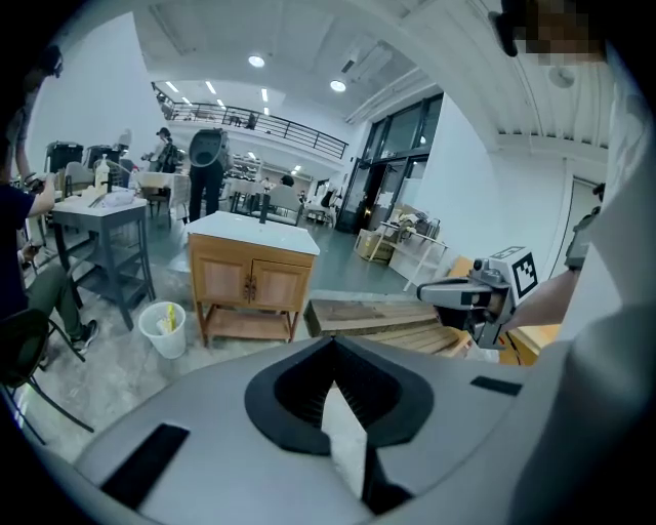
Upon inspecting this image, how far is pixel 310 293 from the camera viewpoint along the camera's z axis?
4.394ft

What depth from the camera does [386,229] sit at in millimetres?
2634

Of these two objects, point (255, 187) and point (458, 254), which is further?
point (255, 187)

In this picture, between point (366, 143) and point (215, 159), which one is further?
point (366, 143)

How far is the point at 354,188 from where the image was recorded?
14.970 feet

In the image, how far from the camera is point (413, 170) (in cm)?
316.8

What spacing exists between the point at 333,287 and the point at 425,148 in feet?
12.126

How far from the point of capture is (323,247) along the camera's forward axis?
8.659 feet

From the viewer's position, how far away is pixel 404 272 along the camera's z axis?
2.463 m

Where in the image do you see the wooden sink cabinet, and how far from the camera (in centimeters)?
(251, 282), 70.2 centimeters

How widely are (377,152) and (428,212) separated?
10.507 feet

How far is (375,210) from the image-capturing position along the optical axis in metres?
4.097

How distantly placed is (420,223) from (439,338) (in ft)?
4.583

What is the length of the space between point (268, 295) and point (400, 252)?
2.450 m

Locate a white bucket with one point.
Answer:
[165, 329]

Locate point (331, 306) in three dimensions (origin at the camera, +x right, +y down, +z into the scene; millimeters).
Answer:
(9, 387, 1328)

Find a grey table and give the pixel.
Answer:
(97,231)

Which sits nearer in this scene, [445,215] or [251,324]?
[251,324]

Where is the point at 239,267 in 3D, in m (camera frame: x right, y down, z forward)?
(-0.419, 0.023, 0.653)

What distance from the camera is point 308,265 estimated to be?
758mm
